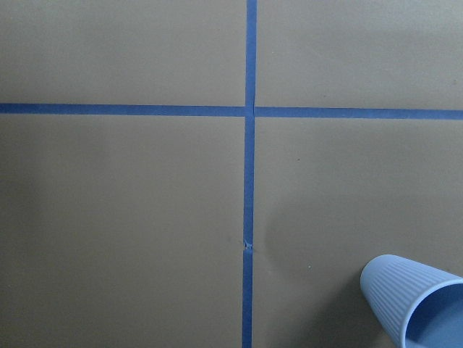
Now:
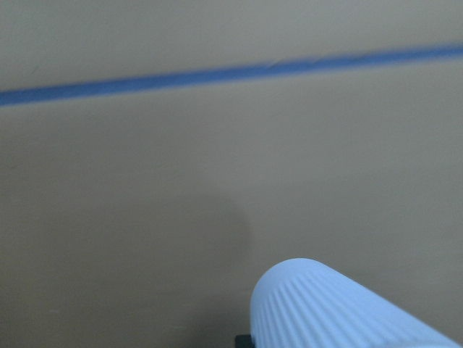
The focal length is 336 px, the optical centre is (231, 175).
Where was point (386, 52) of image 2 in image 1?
out of view
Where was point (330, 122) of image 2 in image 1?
out of view
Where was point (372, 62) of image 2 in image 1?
out of view
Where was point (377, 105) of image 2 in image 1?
out of view
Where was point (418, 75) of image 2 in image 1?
out of view
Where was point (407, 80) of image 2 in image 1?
out of view
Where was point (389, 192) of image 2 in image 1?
out of view
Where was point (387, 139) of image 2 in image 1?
out of view
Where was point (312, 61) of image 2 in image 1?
out of view
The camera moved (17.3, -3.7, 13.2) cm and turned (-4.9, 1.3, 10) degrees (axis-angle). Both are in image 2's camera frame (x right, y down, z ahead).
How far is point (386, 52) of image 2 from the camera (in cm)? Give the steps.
In image 1: out of view, so can't triangulate
Depth by eye: about 21.5 cm
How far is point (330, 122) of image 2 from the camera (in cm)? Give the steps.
In image 1: out of view, so can't triangulate
Depth by eye: about 21.9 cm
